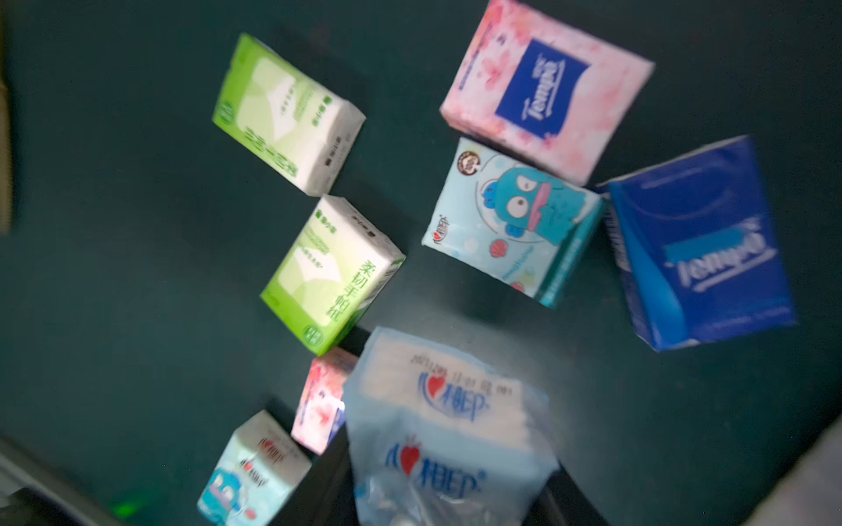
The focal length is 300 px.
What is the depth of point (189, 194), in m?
0.216
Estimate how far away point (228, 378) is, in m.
0.221
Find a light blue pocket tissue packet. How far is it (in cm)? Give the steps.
Pixel: (447, 432)
Edges: (346, 426), (547, 426)
Size in pixels = 547 - 346 = 201 px
Real size: about 4.6 cm
Distance from the camera = focal length * real size / size in pixels = 300 * 4.6 / 201 = 6.9 cm
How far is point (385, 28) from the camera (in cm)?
17.3
